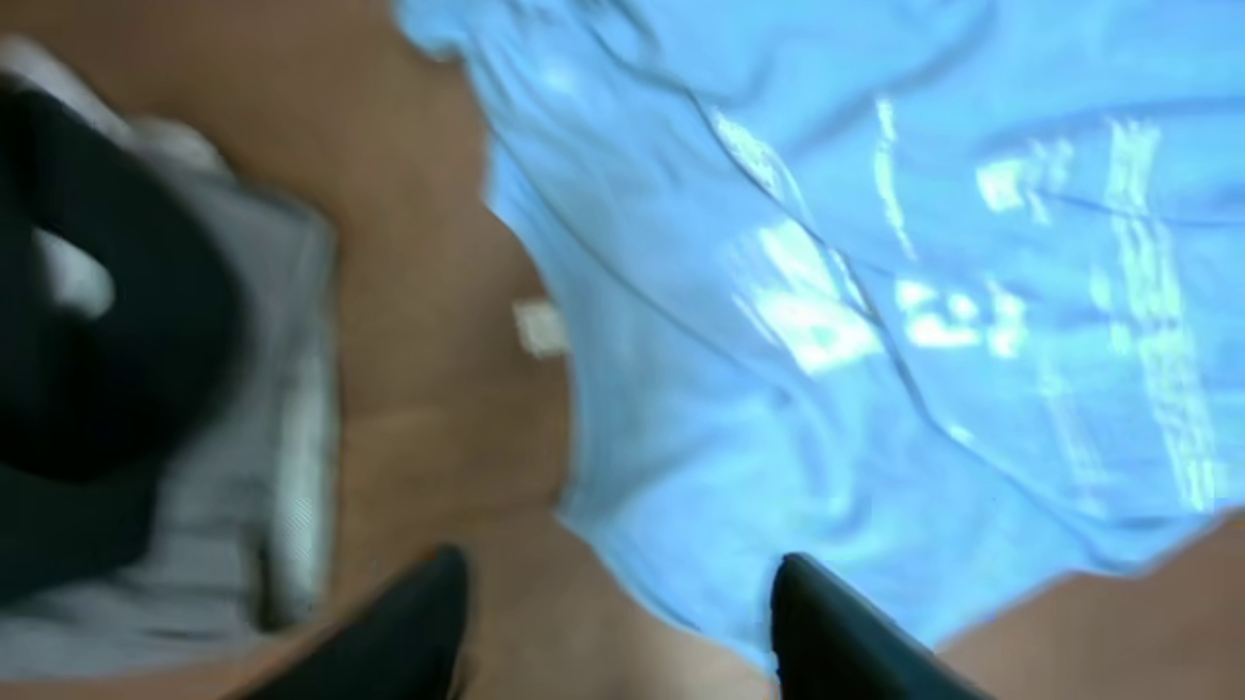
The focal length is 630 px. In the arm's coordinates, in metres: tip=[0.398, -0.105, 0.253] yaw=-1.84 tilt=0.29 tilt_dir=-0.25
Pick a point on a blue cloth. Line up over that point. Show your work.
Blue cloth: at (870, 210)
Spot straight below the gripper: (626, 335)
Offset right in the image: about 0.131 m
Offset up in the image: about 0.069 m
Image right, in the arm's axes = (cos(yaw), sin(yaw)) = (cos(-1.84), sin(-1.84)) = (-0.266, -0.964)
Image up, in the arm's axes = (-sin(yaw), cos(yaw)) = (0.964, -0.266)
Move = offset right * image right + offset up * image up = 0.131 * (-0.266, -0.964) + 0.069 * (0.964, -0.266) = (0.032, -0.145) m
Target = tip + move = (0.398, -0.105) + (0.032, -0.145) = (0.430, -0.250) m
Distance to move = sqrt(0.032^2 + (-0.145)^2) = 0.148 m
Lined up before the move (within 0.02 m)? 0.148 >= 0.02, so no
